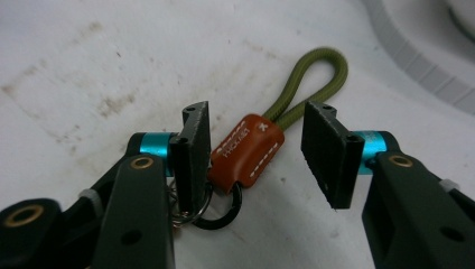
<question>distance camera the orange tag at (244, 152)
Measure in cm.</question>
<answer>11.0 centimetres</answer>
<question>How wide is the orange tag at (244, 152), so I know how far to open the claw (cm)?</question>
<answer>2.2 centimetres</answer>
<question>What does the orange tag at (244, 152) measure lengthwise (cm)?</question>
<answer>3.9 centimetres</answer>
